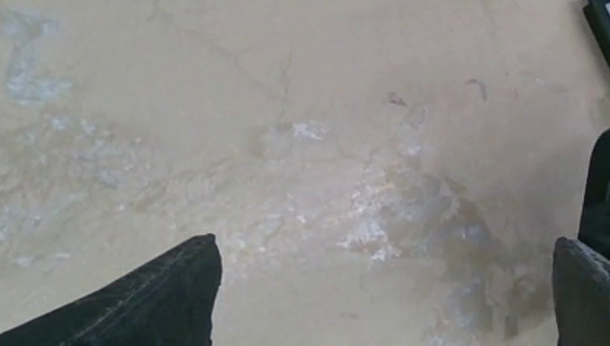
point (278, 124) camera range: 432 mm.
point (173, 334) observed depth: 124 mm.
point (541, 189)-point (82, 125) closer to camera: Point (82, 125).
